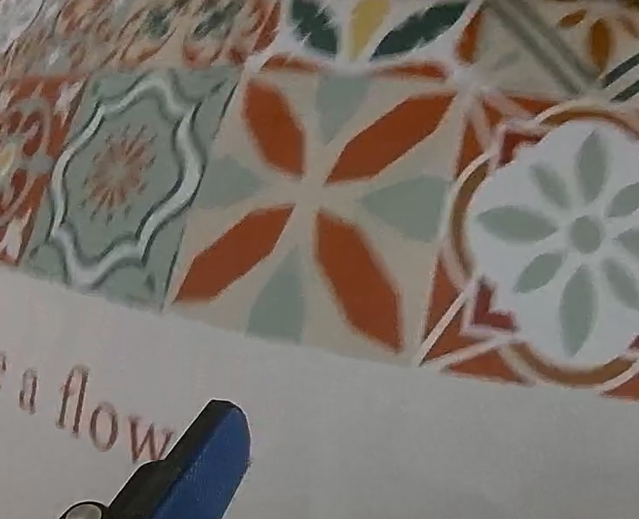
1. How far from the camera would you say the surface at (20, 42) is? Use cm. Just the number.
29
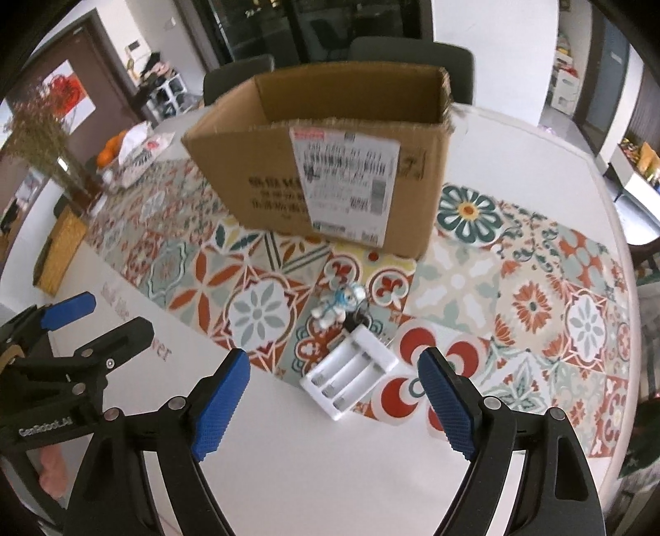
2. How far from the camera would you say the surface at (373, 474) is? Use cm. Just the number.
17
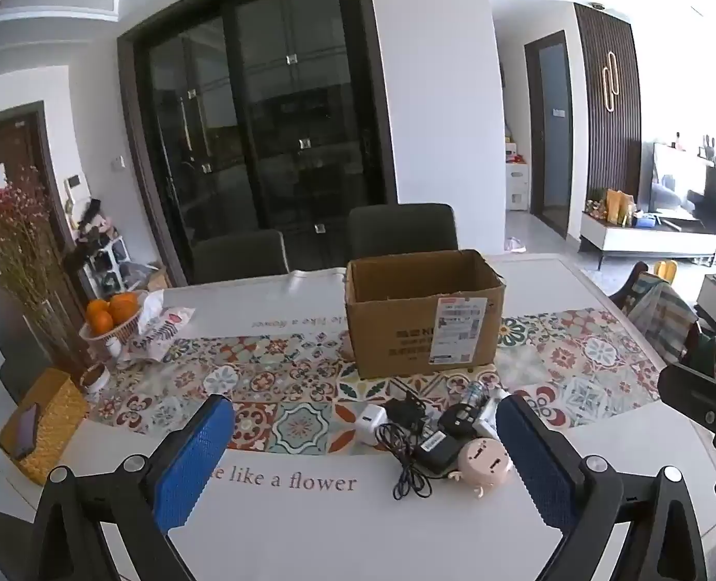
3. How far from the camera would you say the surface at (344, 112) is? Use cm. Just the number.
152
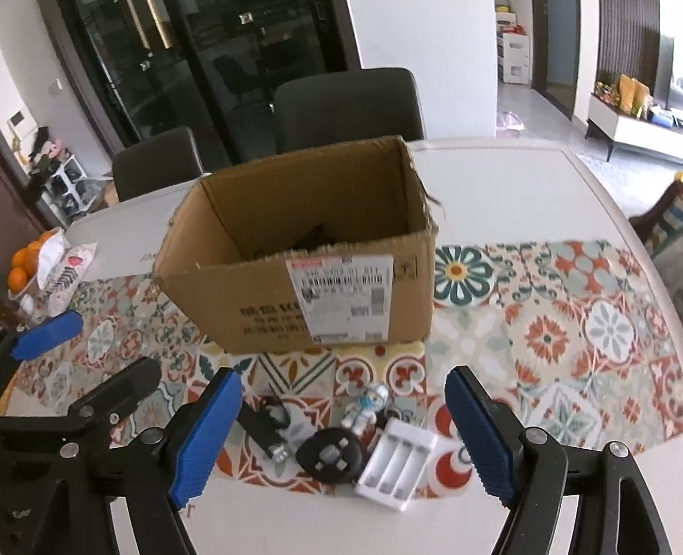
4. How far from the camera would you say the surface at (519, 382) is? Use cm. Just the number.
27
